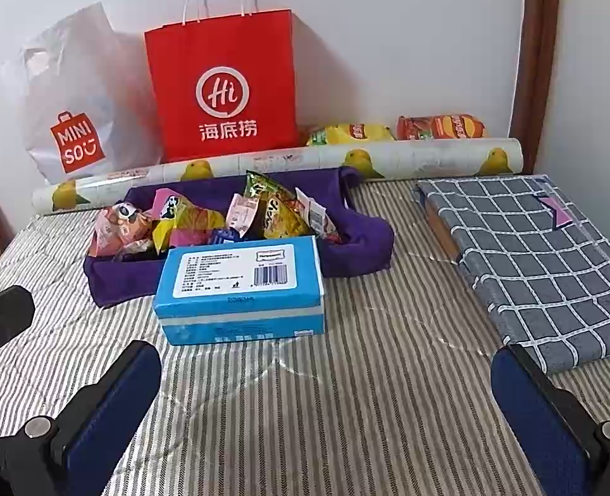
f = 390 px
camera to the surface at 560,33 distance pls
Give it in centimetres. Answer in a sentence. Measured from the camera, the surface at 560,33 is 53.2 centimetres away.
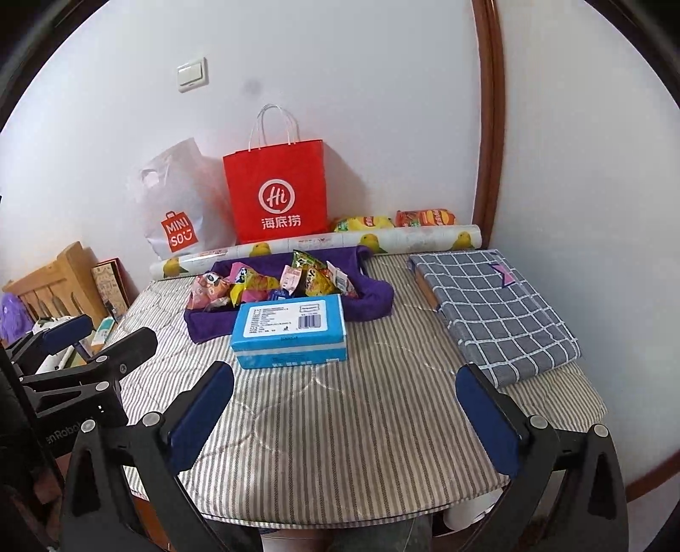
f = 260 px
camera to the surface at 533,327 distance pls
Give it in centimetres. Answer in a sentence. Measured from the camera, the surface at 533,327 is 35.6 centimetres away.
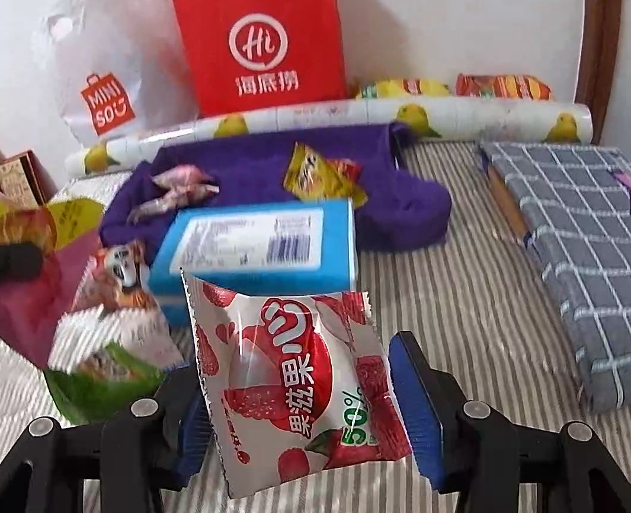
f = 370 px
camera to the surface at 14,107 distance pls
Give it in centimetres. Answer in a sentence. Measured from the camera, the surface at 14,107 is 61.2 centimetres away.
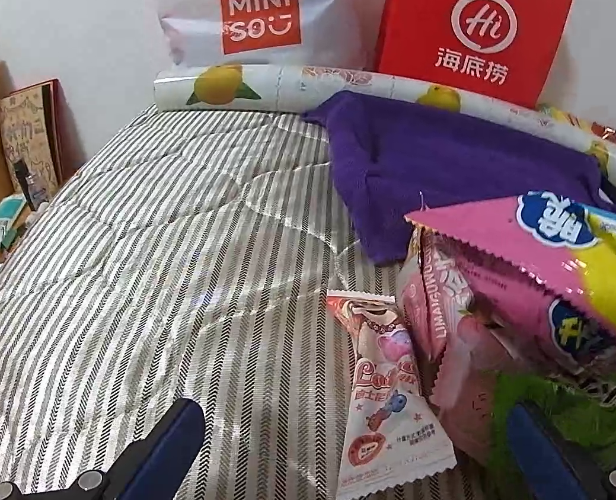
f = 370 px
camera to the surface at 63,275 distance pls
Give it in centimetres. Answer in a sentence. Measured from the camera, the surface at 63,275 is 19.8 centimetres away.
